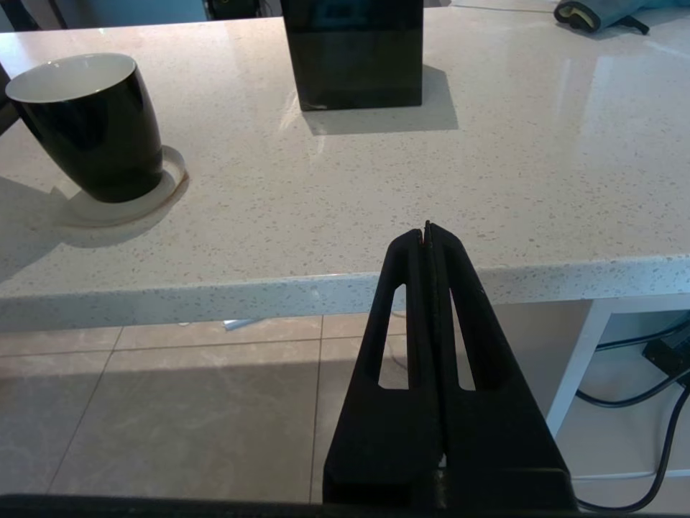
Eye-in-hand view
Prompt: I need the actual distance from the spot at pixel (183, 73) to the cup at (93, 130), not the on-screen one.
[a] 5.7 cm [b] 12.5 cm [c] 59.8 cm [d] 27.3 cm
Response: d

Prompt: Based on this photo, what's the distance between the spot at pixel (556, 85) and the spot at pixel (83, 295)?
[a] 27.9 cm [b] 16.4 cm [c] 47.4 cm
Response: c

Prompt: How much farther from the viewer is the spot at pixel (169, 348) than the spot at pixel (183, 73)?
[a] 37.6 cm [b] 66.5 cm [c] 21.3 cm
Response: b

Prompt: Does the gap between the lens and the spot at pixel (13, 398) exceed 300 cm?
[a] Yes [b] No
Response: b

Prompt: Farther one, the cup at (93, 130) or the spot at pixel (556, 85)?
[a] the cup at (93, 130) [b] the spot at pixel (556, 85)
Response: b

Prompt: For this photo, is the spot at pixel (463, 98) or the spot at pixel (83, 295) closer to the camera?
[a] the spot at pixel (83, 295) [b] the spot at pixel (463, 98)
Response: a

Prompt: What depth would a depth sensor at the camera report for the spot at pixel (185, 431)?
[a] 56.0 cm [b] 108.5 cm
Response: b

